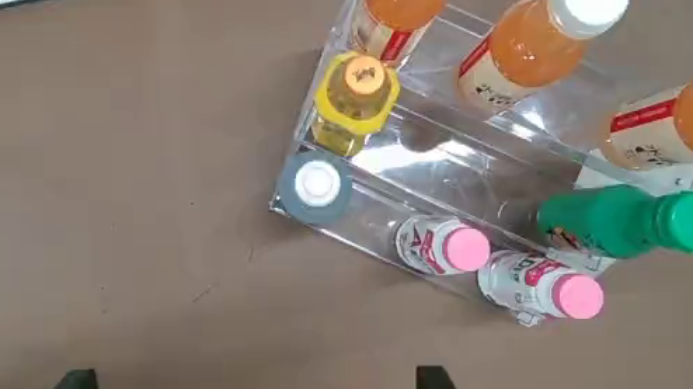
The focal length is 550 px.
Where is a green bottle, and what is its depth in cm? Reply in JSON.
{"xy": [616, 221], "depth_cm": 45.5}
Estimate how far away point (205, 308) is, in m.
0.679
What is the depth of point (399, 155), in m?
0.666
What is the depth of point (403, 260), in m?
0.676
